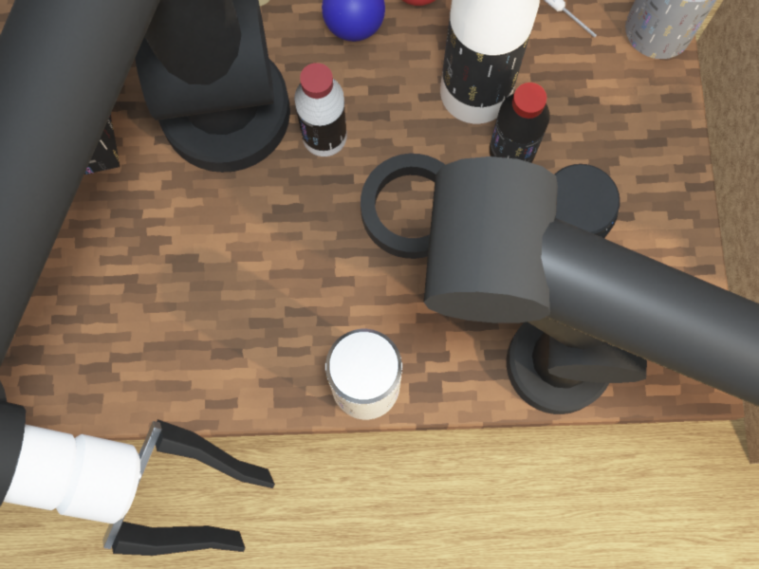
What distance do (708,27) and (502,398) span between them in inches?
39.99

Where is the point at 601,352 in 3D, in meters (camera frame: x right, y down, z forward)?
(0.166, 0.051, 0.715)

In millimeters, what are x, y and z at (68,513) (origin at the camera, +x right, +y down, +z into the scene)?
(-220, 162, 677)

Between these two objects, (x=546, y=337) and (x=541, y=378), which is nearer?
(x=546, y=337)

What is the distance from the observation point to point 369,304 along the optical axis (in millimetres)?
960

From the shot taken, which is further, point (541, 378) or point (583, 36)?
point (583, 36)

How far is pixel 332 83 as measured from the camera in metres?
0.883

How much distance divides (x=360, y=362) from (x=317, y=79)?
265mm

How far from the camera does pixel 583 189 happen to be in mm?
841

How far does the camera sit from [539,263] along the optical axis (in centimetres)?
55.5

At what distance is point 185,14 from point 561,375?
0.401 m

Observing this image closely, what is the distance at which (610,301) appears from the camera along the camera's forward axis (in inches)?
22.03

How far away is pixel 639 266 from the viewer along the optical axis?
1.860ft

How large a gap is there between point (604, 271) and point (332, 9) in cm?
53.4

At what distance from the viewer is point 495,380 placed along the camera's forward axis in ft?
3.085

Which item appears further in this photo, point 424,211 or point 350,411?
point 424,211

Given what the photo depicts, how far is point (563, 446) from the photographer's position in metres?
1.542

